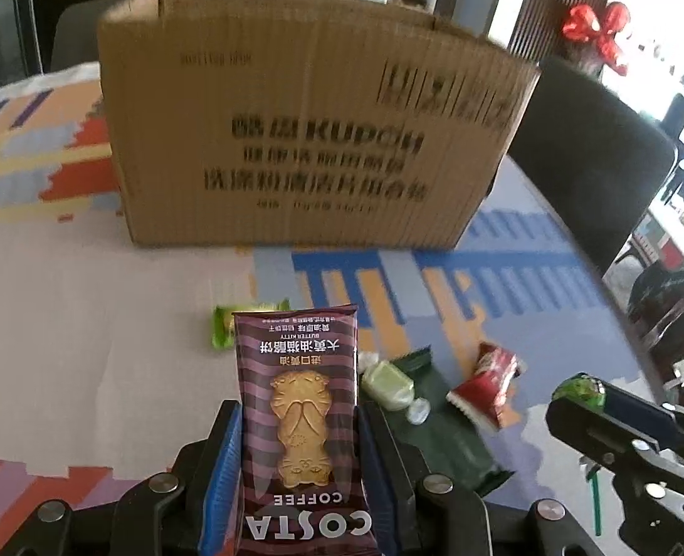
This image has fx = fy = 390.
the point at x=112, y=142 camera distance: 16.7 centimeters
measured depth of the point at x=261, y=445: 10.6 centimeters
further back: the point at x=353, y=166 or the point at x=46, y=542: the point at x=353, y=166
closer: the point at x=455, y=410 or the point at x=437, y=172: the point at x=455, y=410
